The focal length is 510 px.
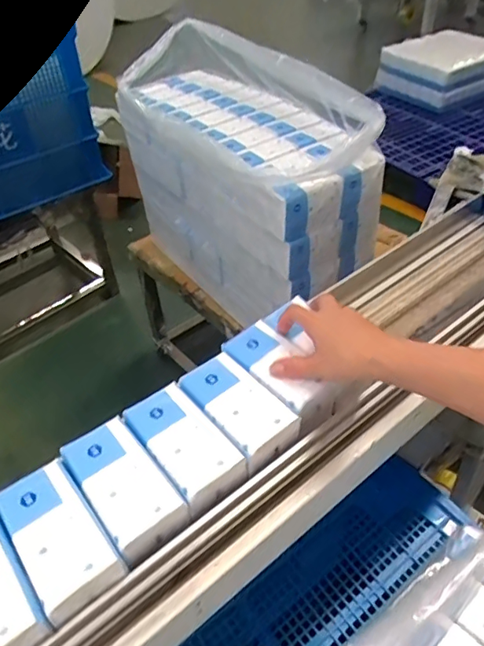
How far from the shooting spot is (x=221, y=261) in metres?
1.182

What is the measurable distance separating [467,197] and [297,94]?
0.406 m

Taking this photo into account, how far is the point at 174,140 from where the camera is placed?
102.7 cm

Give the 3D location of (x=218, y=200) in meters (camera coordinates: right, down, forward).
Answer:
(-0.049, -0.251, 1.042)

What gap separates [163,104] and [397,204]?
1822 millimetres

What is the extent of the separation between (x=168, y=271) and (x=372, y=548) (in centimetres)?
89.9

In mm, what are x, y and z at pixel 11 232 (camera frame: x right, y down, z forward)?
(-775, -305, 1708)

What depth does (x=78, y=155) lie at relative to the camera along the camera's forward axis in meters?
1.726

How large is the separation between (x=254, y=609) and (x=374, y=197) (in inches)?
29.75

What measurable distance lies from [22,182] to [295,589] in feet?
4.795

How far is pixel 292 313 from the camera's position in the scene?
0.543m

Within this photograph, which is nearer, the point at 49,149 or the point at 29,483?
the point at 29,483

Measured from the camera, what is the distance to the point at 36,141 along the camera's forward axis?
1615mm

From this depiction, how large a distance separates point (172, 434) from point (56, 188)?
1478mm

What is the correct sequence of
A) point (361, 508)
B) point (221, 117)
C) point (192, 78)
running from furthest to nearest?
point (192, 78)
point (221, 117)
point (361, 508)

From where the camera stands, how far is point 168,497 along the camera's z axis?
44.0 cm

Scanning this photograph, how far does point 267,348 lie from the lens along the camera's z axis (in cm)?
56.9

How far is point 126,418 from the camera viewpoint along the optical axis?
0.505 m

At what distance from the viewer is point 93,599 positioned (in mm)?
412

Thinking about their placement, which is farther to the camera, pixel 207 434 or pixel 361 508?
pixel 361 508

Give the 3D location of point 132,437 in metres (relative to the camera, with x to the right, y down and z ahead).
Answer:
(-0.105, 0.109, 0.487)

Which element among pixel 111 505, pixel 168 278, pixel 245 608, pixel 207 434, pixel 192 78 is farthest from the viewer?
pixel 168 278

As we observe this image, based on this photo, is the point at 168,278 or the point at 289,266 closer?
the point at 289,266
